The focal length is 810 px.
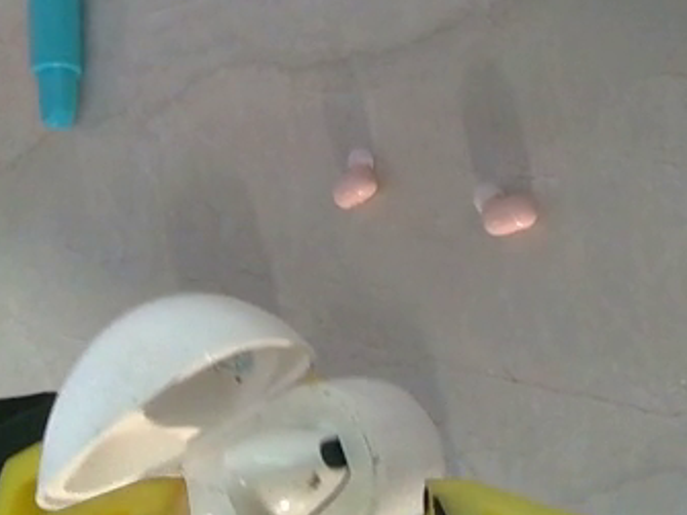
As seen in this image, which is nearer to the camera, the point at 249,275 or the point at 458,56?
the point at 458,56

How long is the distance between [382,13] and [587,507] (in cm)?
22.7

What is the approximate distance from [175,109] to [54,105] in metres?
0.091

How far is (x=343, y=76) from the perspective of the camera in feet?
1.257

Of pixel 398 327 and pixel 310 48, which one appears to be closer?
pixel 398 327

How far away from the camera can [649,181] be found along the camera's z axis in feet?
0.982

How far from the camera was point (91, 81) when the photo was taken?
1.638ft

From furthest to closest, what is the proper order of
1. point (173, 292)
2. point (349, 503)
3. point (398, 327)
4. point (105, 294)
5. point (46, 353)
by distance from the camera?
point (46, 353) > point (105, 294) > point (173, 292) > point (398, 327) > point (349, 503)

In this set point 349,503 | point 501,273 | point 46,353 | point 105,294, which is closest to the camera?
point 349,503

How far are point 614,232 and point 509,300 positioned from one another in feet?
0.160

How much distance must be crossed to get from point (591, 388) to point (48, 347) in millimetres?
344

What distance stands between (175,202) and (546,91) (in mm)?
216

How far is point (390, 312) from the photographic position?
1.180ft

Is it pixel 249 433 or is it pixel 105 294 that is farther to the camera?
pixel 105 294

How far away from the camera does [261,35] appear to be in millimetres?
416

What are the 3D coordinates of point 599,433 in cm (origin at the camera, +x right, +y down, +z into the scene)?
(9.4, 6.4, 30.5)

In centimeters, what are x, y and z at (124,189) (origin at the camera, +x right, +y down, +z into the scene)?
(-13.1, -4.1, 47.3)

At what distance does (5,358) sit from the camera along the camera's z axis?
534 mm

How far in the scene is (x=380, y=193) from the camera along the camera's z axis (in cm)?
36.7

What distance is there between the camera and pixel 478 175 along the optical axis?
339mm

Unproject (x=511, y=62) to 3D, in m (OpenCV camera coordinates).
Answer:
(0.069, -0.081, 0.333)

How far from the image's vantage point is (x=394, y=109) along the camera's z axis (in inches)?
14.38

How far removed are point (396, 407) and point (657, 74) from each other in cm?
22.9
